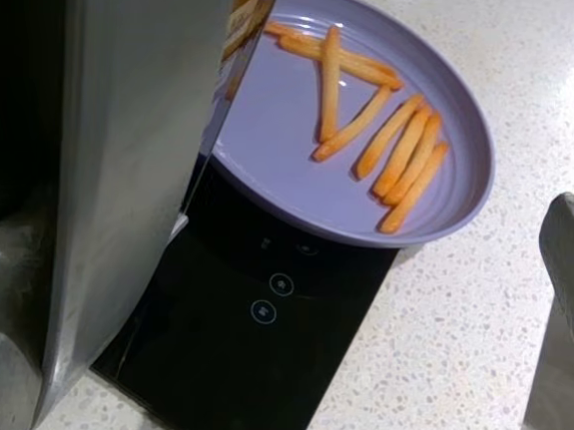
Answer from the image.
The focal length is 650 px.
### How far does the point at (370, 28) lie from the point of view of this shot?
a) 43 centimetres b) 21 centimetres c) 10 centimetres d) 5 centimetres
a

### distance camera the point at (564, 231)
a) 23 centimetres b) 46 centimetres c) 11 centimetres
c

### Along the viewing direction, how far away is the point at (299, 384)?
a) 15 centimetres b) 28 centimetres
b

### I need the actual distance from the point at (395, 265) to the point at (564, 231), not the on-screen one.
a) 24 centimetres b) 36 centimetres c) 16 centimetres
a

